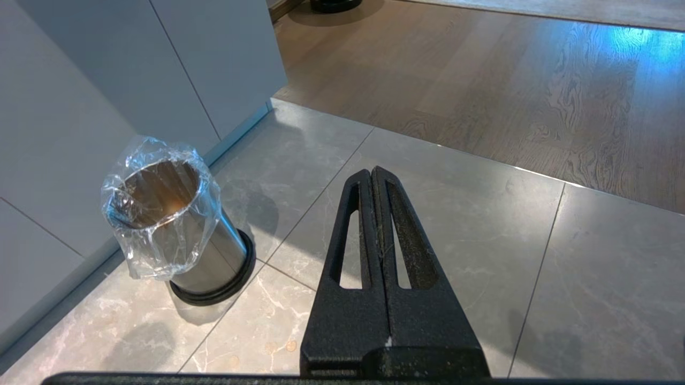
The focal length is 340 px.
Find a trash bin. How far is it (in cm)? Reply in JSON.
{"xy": [186, 249], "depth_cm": 64.6}
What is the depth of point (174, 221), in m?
0.617
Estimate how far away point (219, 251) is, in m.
0.747
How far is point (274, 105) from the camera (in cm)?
127.6
